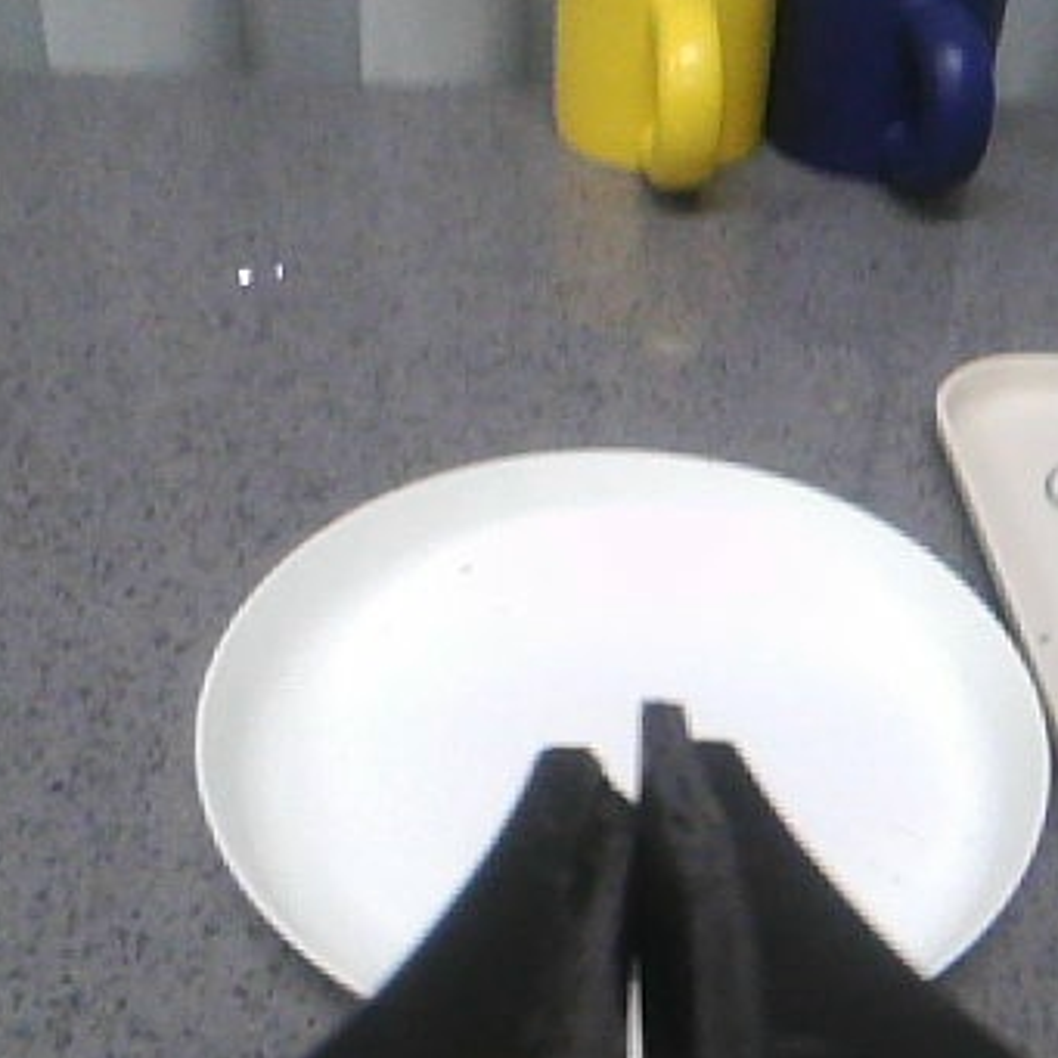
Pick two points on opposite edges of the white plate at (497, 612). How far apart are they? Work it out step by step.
True size ≈ 18.4 cm
Edge pixels: (201, 730), (1038, 702)
Size in the image = sqrt((1038 - 201)^2 + (730 - 702)^2) = 837 px
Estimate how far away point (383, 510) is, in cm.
38.9
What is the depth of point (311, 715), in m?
0.350
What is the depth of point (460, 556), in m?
0.395
